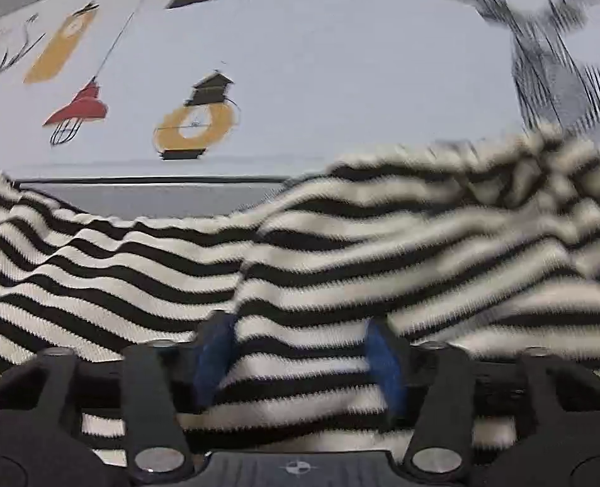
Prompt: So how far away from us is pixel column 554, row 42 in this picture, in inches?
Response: 10.1 inches

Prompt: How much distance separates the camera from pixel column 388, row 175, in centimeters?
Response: 18.0 centimeters

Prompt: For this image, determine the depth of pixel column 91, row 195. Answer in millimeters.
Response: 307 millimeters

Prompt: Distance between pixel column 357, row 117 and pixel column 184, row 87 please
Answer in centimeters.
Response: 14.2 centimeters

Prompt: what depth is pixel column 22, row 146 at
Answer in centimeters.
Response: 36.7 centimeters

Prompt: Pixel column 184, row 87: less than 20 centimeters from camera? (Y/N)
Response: N

